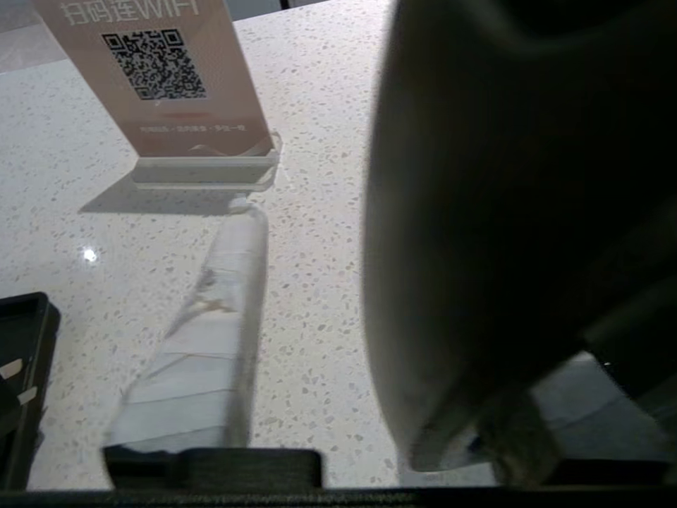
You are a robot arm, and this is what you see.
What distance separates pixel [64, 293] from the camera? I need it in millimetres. 265 mm
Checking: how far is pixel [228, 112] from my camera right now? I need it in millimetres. 264 mm
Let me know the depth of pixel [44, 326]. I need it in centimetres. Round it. 24 cm
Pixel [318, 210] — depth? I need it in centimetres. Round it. 27 cm
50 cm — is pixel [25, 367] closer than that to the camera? yes
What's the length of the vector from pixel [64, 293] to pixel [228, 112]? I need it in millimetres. 146 mm
